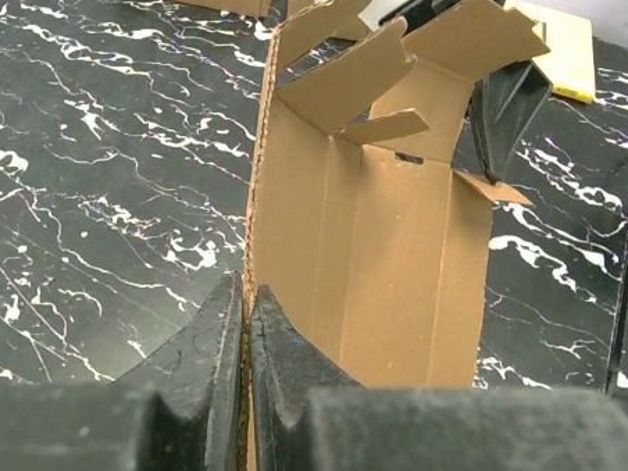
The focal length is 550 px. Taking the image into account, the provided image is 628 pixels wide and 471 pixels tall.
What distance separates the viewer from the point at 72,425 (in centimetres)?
3.1

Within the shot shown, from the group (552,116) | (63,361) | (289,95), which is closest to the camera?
(289,95)

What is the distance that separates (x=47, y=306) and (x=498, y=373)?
1.122 feet

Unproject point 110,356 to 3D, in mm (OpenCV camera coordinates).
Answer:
(-145, 87, 377)

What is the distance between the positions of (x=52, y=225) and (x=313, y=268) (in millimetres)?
286

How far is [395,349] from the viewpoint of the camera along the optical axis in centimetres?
30.7

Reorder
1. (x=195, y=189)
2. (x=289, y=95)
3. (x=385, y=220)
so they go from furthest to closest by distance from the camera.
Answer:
(x=195, y=189), (x=385, y=220), (x=289, y=95)

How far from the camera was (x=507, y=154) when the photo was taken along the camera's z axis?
1.204 feet

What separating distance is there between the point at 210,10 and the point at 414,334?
47.2cm

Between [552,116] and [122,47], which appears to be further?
[552,116]

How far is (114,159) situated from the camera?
47.6 centimetres

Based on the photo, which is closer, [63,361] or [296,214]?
[296,214]

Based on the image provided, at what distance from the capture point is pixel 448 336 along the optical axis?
348mm

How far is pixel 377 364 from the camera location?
294 millimetres

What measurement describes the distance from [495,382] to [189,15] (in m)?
0.491

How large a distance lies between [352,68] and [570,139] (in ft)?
1.515

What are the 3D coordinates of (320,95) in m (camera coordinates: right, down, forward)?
(0.002, -0.057, 0.221)

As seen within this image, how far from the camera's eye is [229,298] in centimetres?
12.7

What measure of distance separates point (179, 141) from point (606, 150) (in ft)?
1.438

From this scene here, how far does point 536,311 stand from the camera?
0.467m

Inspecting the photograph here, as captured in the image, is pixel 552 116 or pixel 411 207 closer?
pixel 411 207

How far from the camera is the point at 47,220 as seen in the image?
42.8cm

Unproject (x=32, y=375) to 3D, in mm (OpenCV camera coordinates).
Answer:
(-195, 98, 358)
